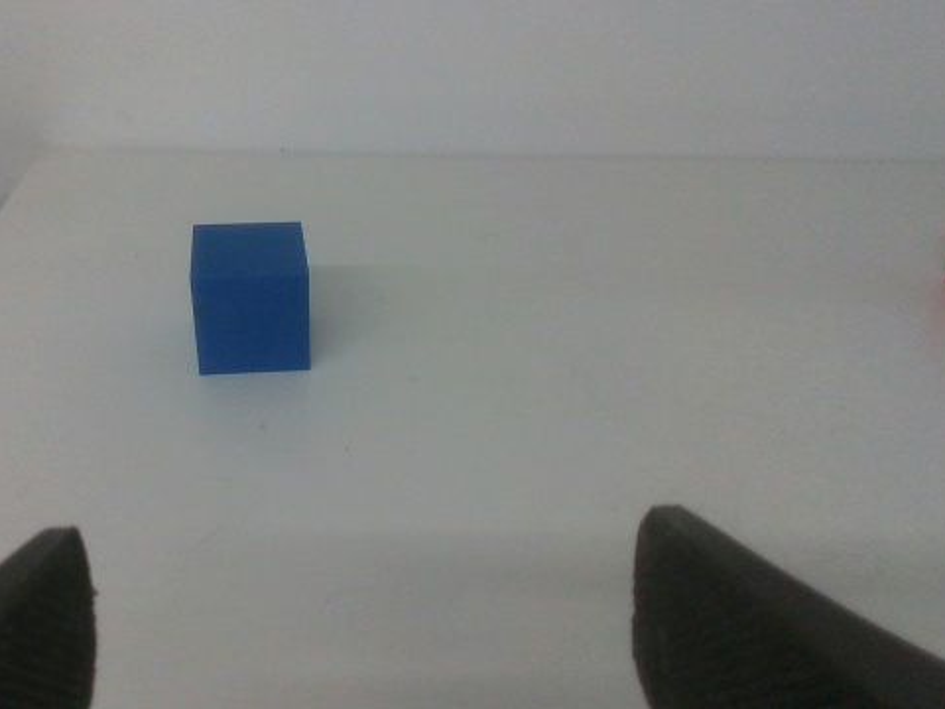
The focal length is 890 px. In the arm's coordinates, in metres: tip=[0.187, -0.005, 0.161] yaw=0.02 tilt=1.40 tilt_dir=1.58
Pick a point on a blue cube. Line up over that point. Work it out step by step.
Blue cube: at (249, 296)
Where the gripper would land: below the image
Gap right in the image ≈ -0.039 m
Gap up in the image ≈ 0.250 m
Image right, in the arm's axes = (cos(yaw), sin(yaw)) = (cos(0.02), sin(0.02)) = (1.000, 0.020)
Image up, in the arm's axes = (-sin(yaw), cos(yaw)) = (-0.020, 1.000)
Move = gap right · image right + gap up · image up = -0.039 · (1.000, 0.020) + 0.250 · (-0.020, 1.000) = (-0.044, 0.249) m
Goal = tip + move = (0.187, -0.005) + (-0.044, 0.249) = (0.143, 0.244) m
Distance to move = √((-0.044)² + 0.249²) = 0.253 m
Lined up before the move (within 0.02 m)? 0.253 ≥ 0.02, so no
